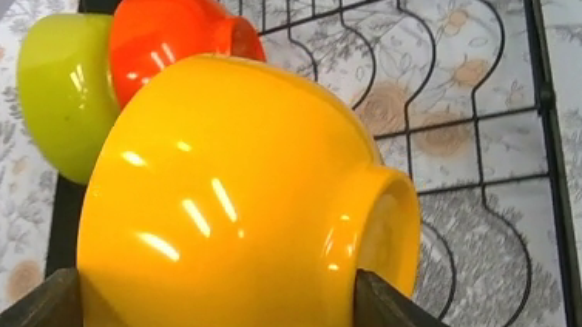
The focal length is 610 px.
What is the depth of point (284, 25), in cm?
42.0
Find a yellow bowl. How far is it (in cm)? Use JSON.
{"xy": [241, 199], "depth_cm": 13.6}
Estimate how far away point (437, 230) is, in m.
0.334
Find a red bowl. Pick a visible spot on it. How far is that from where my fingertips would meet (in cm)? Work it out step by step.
Where the fingertips would meet: pixel (220, 285), depth: about 14.9 cm
Red bowl: pixel (165, 23), depth: about 32.4 cm
Ahead = object depth - fingertip depth = 32.4 - 14.9 = 17.5 cm
Right of the fingertips: about -3.1 cm
Down from the fingertips: about -11.7 cm
Straight-line distance = sqrt(ahead^2 + right^2 + down^2) = sqrt(17.5^2 + (-3.1)^2 + (-11.7)^2) = 21.3 cm
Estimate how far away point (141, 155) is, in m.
0.141
